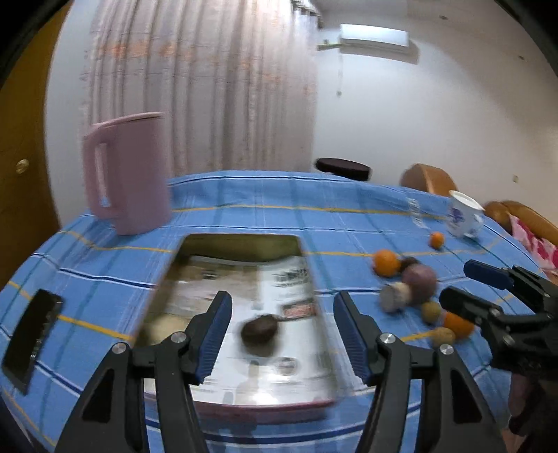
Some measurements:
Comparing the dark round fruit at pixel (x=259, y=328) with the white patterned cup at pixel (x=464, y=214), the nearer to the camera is the dark round fruit.
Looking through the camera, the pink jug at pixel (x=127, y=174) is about 279 millimetres away.
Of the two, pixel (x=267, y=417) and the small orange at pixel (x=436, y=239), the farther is the small orange at pixel (x=436, y=239).
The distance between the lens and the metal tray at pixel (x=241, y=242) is 265 millimetres.
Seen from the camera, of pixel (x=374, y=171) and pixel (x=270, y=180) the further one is pixel (x=374, y=171).
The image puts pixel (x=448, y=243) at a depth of 374 millimetres.
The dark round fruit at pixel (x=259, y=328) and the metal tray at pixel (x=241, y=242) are 126 millimetres apart.
